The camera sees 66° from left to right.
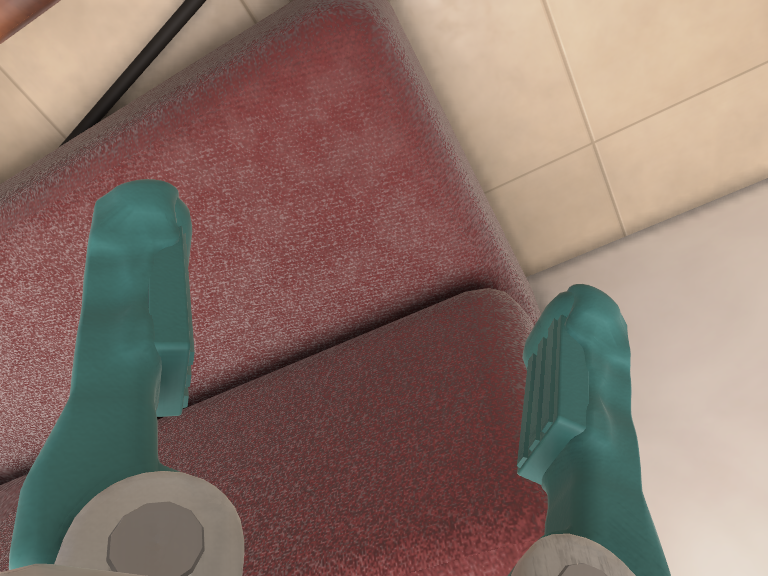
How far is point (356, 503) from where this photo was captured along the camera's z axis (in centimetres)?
76.2

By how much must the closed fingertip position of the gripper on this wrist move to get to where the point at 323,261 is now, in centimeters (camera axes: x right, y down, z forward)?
(-9.9, -4.2, 86.5)

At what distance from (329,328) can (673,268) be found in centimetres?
68.9

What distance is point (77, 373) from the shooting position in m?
0.076

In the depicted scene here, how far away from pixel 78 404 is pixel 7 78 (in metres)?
1.257

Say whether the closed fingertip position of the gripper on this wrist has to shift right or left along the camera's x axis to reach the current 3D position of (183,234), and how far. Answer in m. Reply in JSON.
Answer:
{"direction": "left", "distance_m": 0.033}

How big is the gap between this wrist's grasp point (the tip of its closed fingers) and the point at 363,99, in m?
0.745

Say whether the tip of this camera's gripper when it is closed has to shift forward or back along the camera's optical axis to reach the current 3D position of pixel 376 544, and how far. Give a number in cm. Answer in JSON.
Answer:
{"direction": "forward", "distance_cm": 58.1}

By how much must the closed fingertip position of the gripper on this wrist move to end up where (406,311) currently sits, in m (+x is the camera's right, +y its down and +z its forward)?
(0.043, 0.045, 0.934)

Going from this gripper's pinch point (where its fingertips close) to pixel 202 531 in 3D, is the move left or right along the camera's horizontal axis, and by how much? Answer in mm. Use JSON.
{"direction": "left", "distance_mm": 17}

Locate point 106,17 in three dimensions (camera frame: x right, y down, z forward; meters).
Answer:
(-0.478, -0.466, 1.010)

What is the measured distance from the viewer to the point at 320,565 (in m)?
0.724

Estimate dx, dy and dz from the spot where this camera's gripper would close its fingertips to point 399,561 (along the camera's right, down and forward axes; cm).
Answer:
(2.0, 31.9, 55.7)

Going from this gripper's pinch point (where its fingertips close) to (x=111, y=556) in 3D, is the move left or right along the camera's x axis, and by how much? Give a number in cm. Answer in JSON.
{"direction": "left", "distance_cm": 2.4}

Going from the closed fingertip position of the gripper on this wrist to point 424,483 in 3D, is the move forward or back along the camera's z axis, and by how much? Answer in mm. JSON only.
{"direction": "forward", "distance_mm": 609}

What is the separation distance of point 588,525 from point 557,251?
1.296m

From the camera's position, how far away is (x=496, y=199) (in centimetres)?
123.7

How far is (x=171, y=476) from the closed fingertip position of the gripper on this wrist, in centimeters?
6.5

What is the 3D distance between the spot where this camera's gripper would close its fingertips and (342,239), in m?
0.844

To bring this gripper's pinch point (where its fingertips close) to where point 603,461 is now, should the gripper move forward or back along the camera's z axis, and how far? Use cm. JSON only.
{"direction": "back", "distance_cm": 3.2}
